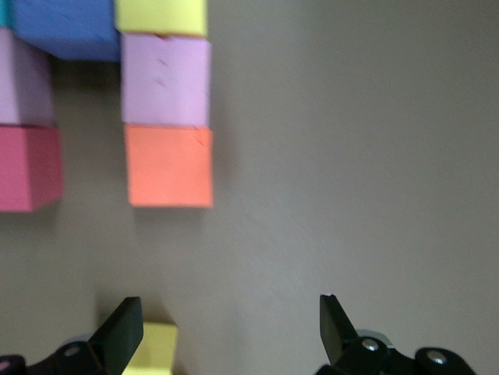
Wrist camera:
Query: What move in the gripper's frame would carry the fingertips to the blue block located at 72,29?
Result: 11.0 cm left, 16.2 cm up, 5.8 cm forward
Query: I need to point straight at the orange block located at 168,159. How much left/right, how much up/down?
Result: 5.0 cm left, 7.4 cm up
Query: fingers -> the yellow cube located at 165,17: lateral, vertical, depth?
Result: 4.7 cm left, 17.1 cm up, 6.3 cm forward
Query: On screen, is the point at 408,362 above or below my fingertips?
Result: below
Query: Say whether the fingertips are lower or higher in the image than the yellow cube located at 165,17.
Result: lower
